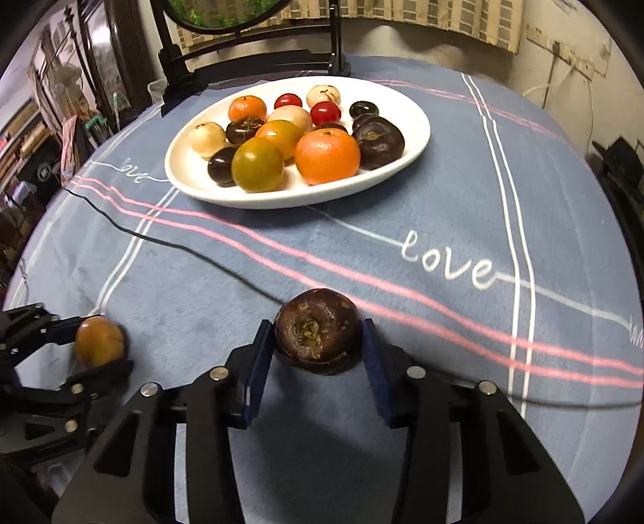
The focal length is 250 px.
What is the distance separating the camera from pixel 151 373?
4.82 inches

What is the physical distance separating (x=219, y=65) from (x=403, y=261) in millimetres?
482

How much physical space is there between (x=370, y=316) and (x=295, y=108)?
195 millimetres

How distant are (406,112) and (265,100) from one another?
0.18 m

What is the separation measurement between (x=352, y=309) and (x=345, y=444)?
0.07m

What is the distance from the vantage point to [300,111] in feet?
0.65

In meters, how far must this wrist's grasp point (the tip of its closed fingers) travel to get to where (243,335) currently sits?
0.04

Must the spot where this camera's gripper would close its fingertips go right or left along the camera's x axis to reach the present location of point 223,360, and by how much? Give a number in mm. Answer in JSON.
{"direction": "left", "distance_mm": 55}

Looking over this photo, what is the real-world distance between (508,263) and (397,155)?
0.11 metres

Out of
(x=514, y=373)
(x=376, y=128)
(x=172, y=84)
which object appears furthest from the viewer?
(x=172, y=84)

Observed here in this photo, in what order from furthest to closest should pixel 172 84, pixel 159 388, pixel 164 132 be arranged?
1. pixel 172 84
2. pixel 164 132
3. pixel 159 388

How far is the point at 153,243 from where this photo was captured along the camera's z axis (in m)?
0.18

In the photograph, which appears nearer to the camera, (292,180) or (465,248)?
(465,248)

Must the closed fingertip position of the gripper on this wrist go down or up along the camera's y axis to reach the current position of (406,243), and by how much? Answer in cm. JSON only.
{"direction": "up", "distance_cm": 5.0}

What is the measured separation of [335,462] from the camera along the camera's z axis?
91 millimetres

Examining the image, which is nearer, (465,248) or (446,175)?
(465,248)

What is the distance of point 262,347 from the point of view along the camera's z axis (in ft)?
0.32

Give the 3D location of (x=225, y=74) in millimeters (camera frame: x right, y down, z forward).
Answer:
(-178, -358, 344)

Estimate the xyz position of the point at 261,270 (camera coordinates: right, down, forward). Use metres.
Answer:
(-0.037, 0.004, 0.153)

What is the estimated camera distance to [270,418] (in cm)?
10.7

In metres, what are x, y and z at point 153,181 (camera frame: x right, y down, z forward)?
(-0.191, -0.095, 0.228)

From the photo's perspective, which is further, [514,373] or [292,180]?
[292,180]

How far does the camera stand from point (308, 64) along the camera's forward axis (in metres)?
0.31

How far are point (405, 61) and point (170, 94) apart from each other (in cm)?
48.6

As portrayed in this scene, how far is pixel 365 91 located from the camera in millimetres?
241

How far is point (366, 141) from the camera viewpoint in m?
0.17

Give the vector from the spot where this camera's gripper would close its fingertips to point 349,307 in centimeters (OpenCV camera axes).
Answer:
(1.3, -1.6, -1.7)
